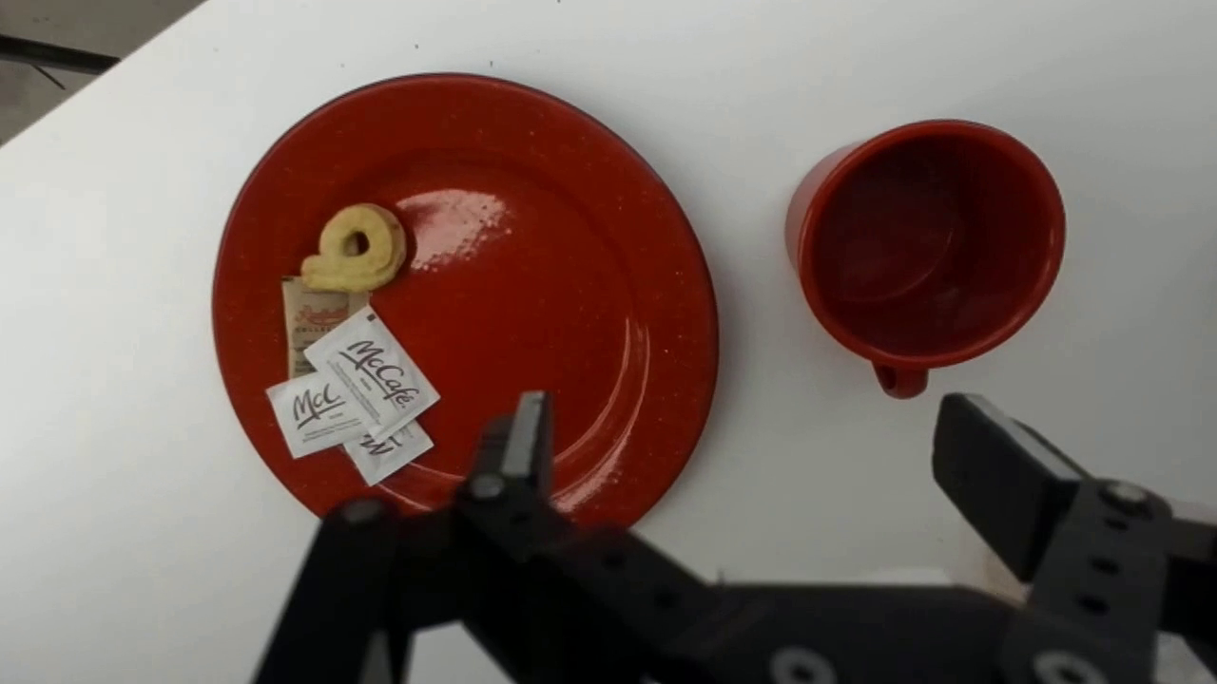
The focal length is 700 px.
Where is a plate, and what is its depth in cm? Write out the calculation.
Pixel: (547, 295)
Opposite edges: (213, 288), (714, 306)
Span in pixels = sqrt((714 - 213)^2 + (306 - 288)^2) = 501 px
Real span: about 25.5 cm
Distance = focal length * real span / span in pixels = 700 * 25.5 / 501 = 35.6 cm
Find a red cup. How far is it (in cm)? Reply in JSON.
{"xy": [927, 210], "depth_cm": 33.5}
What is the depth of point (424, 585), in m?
0.109
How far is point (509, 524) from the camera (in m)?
0.106
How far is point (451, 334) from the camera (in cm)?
37.4
